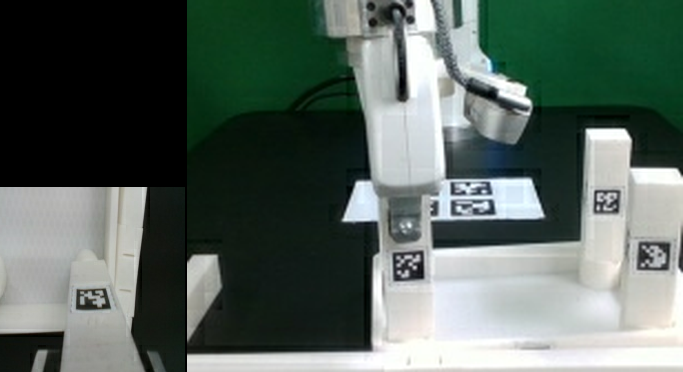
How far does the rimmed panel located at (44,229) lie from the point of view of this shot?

6.5 inches from the camera.

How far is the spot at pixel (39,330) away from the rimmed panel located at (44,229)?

Estimated: 2.3 inches.

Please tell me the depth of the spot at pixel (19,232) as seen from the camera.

Its depth is about 6.5 inches.

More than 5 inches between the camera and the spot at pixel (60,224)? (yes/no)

yes

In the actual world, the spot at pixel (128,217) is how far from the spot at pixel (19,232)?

About 4.4 inches.

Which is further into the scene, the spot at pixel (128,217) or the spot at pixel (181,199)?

The spot at pixel (181,199) is the more distant one.

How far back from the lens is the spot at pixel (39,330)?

Maybe 6.1 inches.

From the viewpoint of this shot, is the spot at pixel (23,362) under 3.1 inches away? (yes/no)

no

